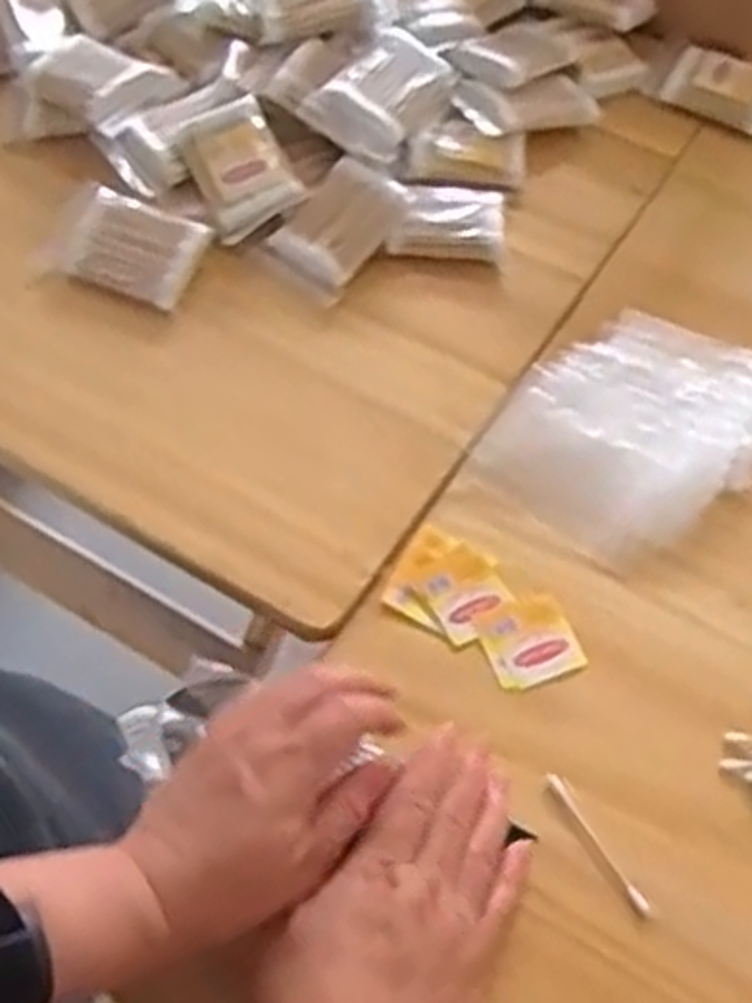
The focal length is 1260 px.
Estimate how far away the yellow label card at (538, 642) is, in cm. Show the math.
Edges: (512, 598), (551, 681)
Physical size ≈ 4.6 cm
Size in the image = √((551 - 512)² + (681 - 598)²) = 92 px
Distance from the camera = focal length × physical size / size in the image = 1260 × 4.6 / 92 = 63.0 cm
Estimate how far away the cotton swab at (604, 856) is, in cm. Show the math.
Edges: (546, 774), (648, 919)
Physical size ≈ 8.2 cm
Size in the image = √((648 - 546)² + (919 - 774)²) = 177 px
Distance from the camera = focal length × physical size / size in the image = 1260 × 8.2 / 177 = 58.4 cm
